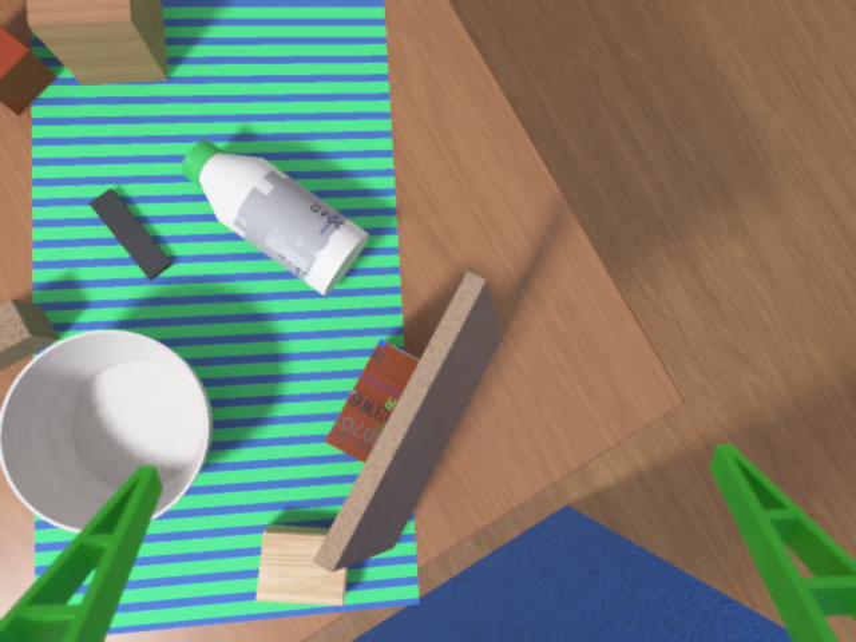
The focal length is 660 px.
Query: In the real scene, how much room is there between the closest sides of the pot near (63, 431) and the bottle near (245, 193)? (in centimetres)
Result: 8.9
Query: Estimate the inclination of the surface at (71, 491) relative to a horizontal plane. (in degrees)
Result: 73
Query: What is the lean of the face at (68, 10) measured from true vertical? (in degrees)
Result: 90
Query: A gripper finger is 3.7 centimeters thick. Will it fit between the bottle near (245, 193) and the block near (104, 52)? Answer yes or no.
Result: yes
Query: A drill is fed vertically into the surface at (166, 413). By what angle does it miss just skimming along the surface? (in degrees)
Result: 90
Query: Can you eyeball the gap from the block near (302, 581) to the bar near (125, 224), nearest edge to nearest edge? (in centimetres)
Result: 19.2
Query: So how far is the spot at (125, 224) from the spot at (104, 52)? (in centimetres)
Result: 11.4
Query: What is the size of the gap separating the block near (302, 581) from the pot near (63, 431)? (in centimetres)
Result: 5.8
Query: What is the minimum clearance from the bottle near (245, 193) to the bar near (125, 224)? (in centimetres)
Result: 4.8
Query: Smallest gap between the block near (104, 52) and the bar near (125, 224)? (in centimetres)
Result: 8.0
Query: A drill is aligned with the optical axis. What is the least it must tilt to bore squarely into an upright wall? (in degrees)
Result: 82
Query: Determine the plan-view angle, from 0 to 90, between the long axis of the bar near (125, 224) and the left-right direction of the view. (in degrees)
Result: 51
